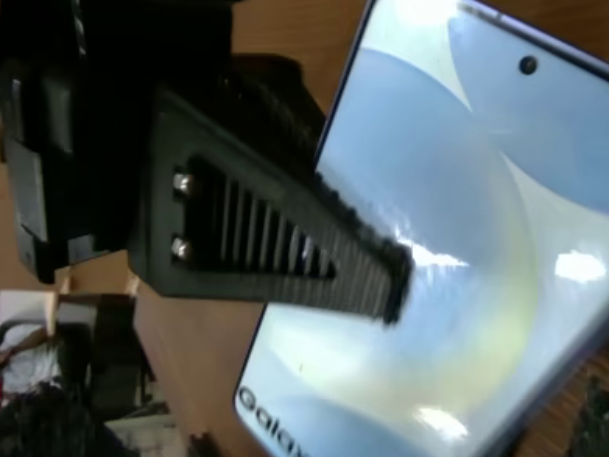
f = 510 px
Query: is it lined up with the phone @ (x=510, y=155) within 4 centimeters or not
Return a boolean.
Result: false
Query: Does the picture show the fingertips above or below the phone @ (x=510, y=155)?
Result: below
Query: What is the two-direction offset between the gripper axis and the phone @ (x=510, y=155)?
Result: right 0.035 meters, up 0.043 meters
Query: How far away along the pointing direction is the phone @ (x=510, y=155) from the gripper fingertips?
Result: 0.026 meters
